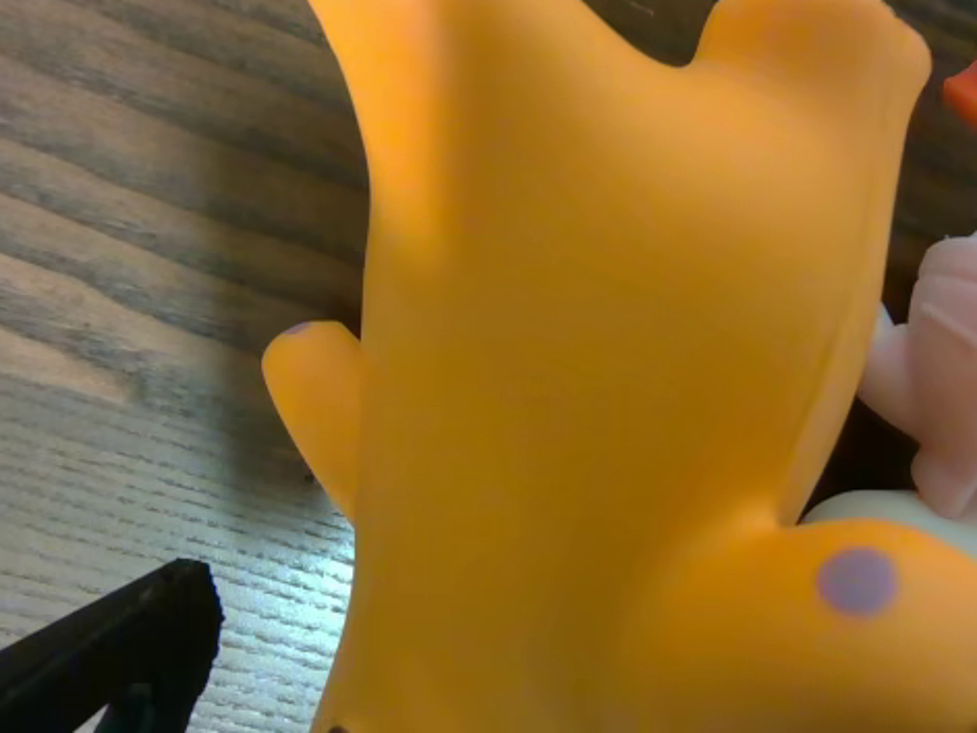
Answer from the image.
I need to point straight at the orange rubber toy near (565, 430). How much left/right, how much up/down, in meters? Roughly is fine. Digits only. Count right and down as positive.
0.01, -0.03
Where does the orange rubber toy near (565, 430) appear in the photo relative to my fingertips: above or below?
above
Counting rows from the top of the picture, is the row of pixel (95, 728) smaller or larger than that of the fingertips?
larger
